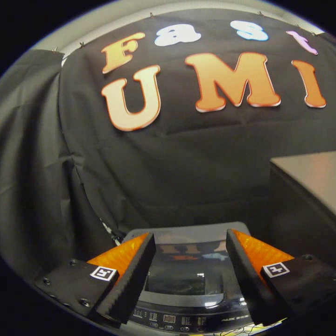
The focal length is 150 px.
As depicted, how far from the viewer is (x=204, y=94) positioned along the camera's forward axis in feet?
1.738

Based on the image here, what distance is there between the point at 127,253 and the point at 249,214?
0.737 meters

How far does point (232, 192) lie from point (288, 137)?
0.396 metres

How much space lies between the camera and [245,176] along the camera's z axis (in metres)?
0.599

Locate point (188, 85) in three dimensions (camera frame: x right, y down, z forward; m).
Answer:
(0.070, -0.393, 0.535)

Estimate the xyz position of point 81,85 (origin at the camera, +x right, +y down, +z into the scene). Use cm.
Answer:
(-55.0, -56.2, 65.1)

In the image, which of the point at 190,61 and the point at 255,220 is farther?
the point at 255,220

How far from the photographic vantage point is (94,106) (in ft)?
2.268

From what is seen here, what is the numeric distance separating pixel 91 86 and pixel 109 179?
0.641 meters

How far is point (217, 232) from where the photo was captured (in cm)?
38.1

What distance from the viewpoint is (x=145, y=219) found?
86.1 centimetres

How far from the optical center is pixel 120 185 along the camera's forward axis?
2.699 ft

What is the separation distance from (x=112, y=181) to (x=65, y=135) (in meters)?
0.427

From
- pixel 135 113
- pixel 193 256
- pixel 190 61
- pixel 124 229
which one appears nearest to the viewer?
pixel 193 256

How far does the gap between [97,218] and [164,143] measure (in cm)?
64.7

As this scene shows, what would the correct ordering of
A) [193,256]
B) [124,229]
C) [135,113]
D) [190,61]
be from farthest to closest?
1. [124,229]
2. [135,113]
3. [190,61]
4. [193,256]

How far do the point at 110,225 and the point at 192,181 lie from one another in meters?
0.611

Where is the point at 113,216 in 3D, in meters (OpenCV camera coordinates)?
(-0.349, 0.335, 0.851)

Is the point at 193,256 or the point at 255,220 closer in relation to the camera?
the point at 193,256

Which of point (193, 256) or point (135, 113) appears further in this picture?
point (135, 113)

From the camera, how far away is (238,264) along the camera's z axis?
81 mm

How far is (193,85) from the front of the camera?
1.734ft

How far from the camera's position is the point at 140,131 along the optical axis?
0.667 metres
